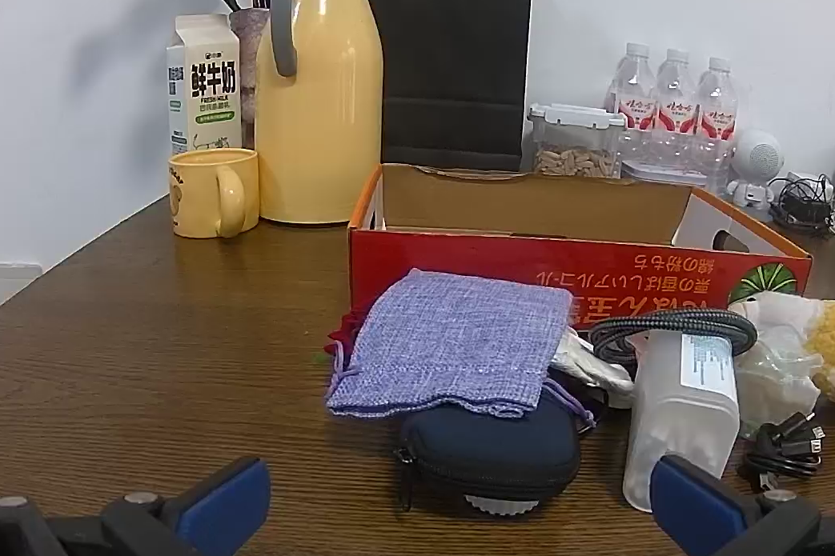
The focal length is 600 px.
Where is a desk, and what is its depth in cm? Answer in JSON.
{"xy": [66, 420], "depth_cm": 27.4}
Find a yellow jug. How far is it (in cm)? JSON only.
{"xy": [318, 84], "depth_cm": 55.6}
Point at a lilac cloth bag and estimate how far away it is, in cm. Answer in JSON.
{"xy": [450, 352], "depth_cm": 26.6}
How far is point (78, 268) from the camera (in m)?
0.473
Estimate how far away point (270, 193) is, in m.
0.602
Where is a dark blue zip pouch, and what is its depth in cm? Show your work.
Position in the image: (490, 452)
Edge pixels: (401, 470), (581, 447)
Apparent span = √((581 − 401)² + (470 − 447)²) = 181 px
Real span ≈ 7.1 cm
Distance = focal length × real span ÷ apparent span = 600 × 7.1 ÷ 181 = 23.5 cm
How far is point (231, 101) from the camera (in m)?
0.650
